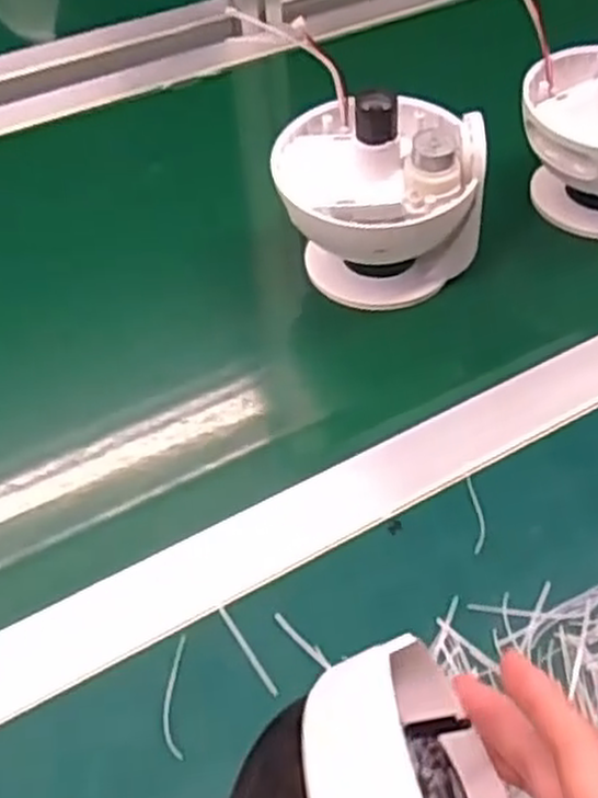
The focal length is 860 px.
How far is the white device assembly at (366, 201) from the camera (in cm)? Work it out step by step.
Edges: (378, 91), (378, 311)
Real size ≈ 13.0 cm
Size in the image = 311 - 91 = 220 px
Depth = focal length × real size / size in the image = 860 × 13.0 / 220 = 50.8 cm
